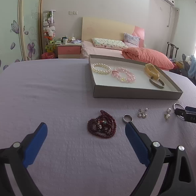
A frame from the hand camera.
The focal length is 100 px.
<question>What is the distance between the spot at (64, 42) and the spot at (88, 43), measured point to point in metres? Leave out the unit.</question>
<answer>0.469</answer>
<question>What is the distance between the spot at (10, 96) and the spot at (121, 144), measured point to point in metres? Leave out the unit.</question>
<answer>0.277</answer>
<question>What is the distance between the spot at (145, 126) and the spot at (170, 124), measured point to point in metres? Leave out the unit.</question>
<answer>0.086</answer>
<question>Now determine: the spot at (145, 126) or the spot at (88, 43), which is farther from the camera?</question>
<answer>spot at (88, 43)</answer>
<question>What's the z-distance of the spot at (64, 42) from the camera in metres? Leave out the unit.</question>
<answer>1.637</answer>
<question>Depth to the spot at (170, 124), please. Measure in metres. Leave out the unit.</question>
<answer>0.203</answer>
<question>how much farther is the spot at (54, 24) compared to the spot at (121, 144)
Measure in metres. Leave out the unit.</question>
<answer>1.318</answer>
